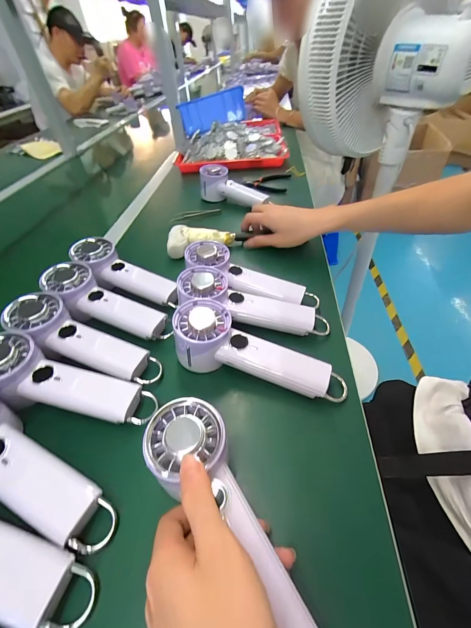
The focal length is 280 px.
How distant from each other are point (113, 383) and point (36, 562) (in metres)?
0.142

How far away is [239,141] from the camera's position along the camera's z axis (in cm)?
82.0

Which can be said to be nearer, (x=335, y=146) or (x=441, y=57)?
(x=441, y=57)

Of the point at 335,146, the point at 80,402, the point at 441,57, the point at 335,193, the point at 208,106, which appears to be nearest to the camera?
the point at 80,402

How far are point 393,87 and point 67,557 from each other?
2.585 feet

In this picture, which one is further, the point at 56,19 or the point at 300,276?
the point at 56,19

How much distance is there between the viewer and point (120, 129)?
1.799m

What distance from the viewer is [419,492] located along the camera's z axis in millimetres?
306

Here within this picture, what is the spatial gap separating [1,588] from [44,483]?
6.1 centimetres

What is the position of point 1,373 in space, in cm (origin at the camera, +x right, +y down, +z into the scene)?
(-23.2, 5.9, 27.8)

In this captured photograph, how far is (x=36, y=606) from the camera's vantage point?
0.185m

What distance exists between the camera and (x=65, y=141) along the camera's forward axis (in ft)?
3.490

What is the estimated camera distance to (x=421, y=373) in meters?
1.138

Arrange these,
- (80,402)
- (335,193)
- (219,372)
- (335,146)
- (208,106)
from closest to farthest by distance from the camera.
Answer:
(80,402) < (219,372) < (335,146) < (208,106) < (335,193)

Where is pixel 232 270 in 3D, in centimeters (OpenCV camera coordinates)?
(-0.4, -6.1, 39.5)

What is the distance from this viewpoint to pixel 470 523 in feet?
0.944

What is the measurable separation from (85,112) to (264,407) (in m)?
2.520

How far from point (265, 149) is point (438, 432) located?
31.88 inches

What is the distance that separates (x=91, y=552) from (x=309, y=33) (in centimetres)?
74.2

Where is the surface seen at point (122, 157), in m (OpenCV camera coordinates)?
(-0.849, -1.174, 2.108)

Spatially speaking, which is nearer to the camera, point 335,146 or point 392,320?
point 335,146

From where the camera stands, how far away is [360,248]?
2.421 ft

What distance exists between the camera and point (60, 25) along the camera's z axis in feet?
5.282
